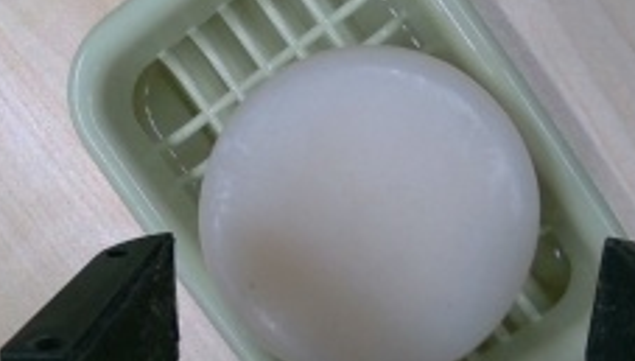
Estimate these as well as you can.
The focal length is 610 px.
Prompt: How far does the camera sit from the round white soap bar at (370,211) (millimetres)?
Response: 112

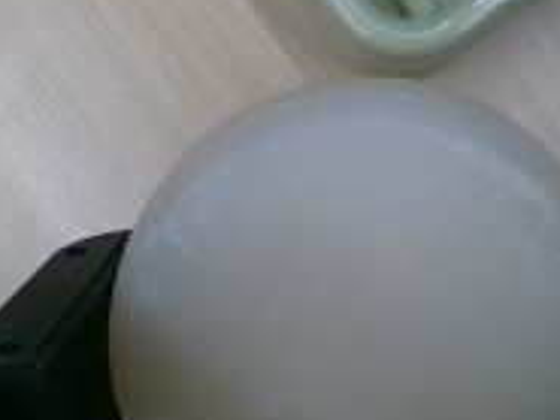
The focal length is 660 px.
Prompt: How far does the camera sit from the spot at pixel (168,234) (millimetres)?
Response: 78

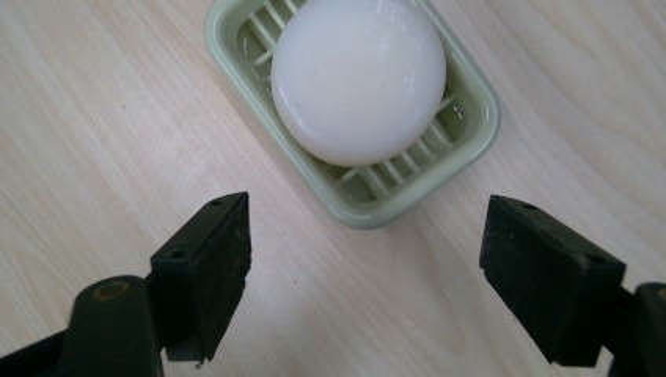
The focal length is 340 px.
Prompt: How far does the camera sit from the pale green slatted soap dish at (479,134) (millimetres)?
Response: 139

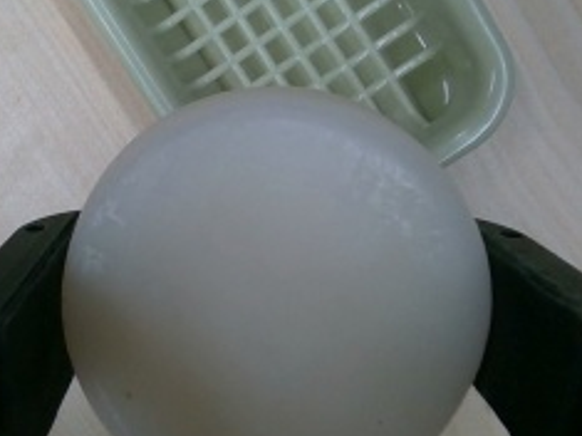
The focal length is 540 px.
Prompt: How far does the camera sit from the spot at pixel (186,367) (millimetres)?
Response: 77

